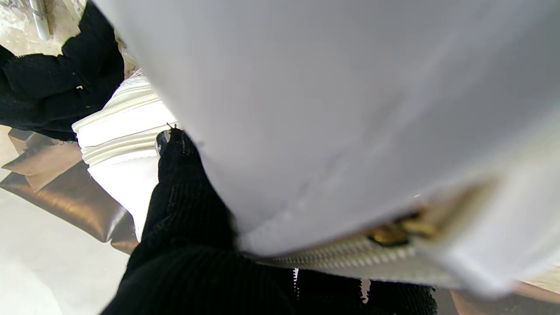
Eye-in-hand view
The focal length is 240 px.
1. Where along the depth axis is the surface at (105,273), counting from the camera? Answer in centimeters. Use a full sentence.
Measured from the camera, the surface at (105,273) is 44.7 centimeters away.
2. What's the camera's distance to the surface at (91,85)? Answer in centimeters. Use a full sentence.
The surface at (91,85) sits 17.1 centimeters from the camera.
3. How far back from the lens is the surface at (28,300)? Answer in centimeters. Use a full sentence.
From the lens, the surface at (28,300) is about 43.3 centimeters away.
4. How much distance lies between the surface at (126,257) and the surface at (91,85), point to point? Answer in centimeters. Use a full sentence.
The actual distance between the surface at (126,257) and the surface at (91,85) is close to 40.1 centimeters.
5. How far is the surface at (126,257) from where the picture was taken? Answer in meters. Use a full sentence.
The surface at (126,257) lies at roughly 0.459 meters from the camera.
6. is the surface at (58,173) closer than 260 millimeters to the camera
No
